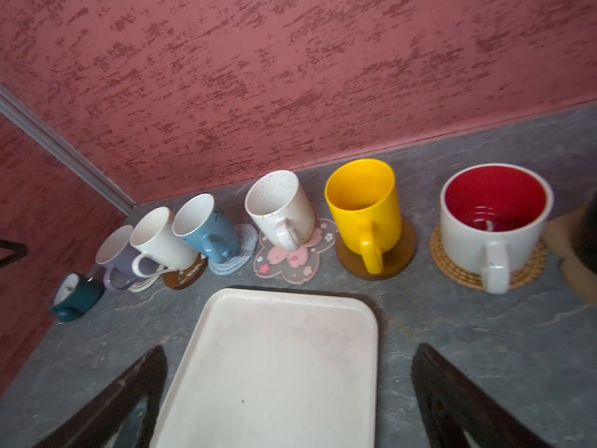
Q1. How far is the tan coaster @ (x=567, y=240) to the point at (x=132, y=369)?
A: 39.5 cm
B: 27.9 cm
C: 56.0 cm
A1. A: 39.5 cm

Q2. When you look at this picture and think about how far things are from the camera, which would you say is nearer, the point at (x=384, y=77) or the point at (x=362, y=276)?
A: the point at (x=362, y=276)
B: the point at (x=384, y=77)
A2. A: the point at (x=362, y=276)

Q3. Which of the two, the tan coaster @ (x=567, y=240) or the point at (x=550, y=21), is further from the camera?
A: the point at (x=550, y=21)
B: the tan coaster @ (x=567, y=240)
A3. A: the point at (x=550, y=21)

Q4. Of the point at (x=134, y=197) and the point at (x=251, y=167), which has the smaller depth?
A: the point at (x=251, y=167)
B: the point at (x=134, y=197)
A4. A: the point at (x=251, y=167)

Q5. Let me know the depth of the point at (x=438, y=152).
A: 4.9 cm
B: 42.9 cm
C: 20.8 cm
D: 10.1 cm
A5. B: 42.9 cm

